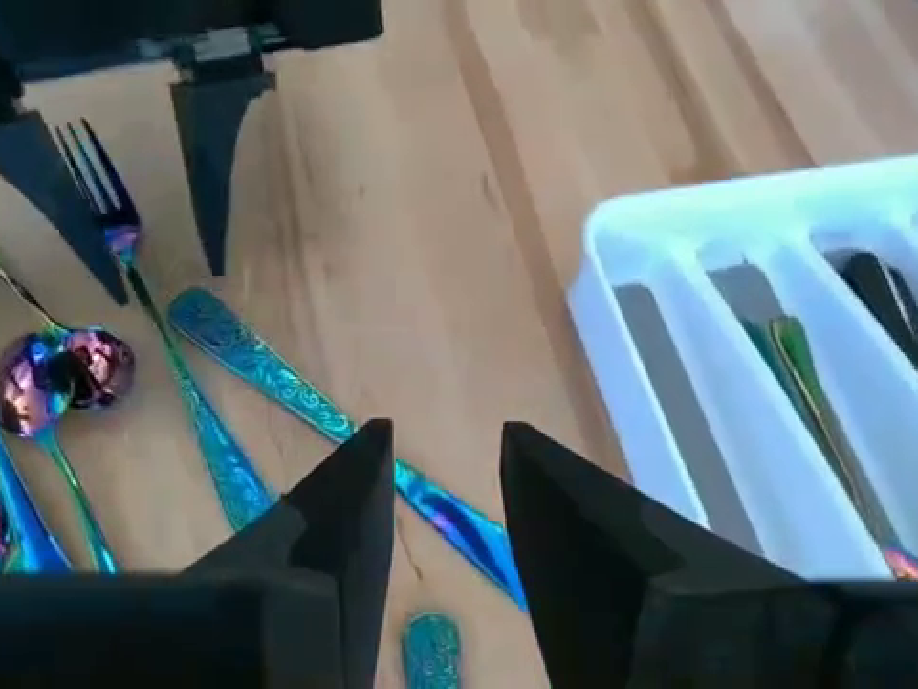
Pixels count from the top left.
The ribbed white tray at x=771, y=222 lies roughly 0.222 m from the fingertips.
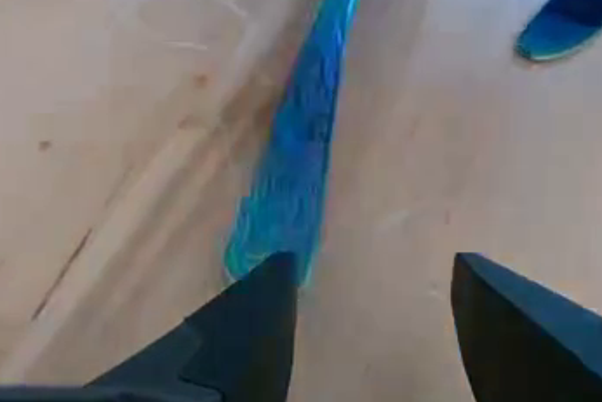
The iridescent utensil handle at x=279, y=218 lies roughly 0.029 m from the fingertips.
